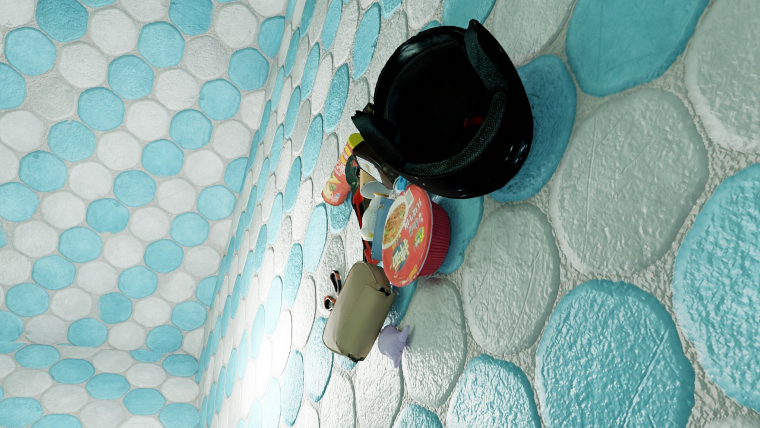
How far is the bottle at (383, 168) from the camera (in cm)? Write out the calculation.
Opposite edges: (361, 142), (420, 186)
True span parallel to the image plane ≈ 15.3 cm
Span in pixels = sqrt((420 - 361)^2 + (186 - 142)^2) = 74 px
Focal length ≈ 540 px
Distance = focal length * true span / span in pixels = 540 * 15.3 / 74 = 111.6 cm
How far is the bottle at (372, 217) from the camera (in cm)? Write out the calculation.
Opposite edges: (378, 192), (363, 240)
True span parallel to the image plane ≈ 11.1 cm
Span in pixels = sqrt((378 - 363)^2 + (240 - 192)^2) = 50 px
Distance = focal length * true span / span in pixels = 540 * 11.1 / 50 = 119.9 cm
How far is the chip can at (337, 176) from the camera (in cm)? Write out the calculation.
Opposite edges: (362, 137), (329, 204)
True span parallel to the image plane ≈ 19.7 cm
Span in pixels = sqrt((362 - 329)^2 + (204 - 137)^2) = 75 px
Distance = focal length * true span / span in pixels = 540 * 19.7 / 75 = 141.8 cm
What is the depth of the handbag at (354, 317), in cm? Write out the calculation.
Opposite edges: (357, 261), (357, 361)
True span parallel to the image plane ≈ 21.2 cm
Span in pixels = 361 - 261 = 100 px
Distance = focal length * true span / span in pixels = 540 * 21.2 / 100 = 114.5 cm
